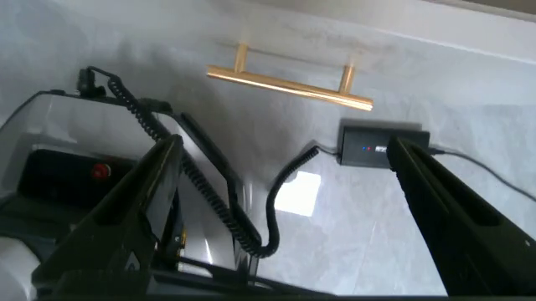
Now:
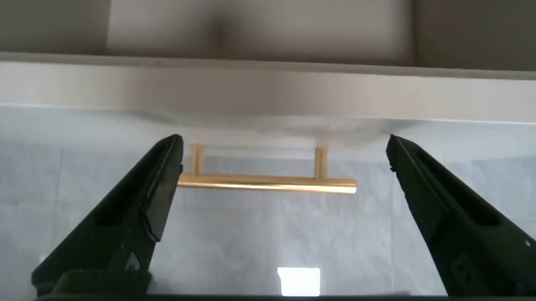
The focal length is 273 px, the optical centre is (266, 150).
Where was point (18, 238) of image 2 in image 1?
[62, 11]
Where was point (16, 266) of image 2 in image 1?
[62, 37]
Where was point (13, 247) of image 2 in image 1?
[58, 19]
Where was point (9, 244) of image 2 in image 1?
[54, 16]
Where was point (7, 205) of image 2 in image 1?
out of view
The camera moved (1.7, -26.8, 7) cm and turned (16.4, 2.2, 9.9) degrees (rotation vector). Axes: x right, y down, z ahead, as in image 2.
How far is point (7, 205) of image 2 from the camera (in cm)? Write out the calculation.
Same point in image 1: out of view, so can't triangulate
Depth by eye: about 66.6 cm
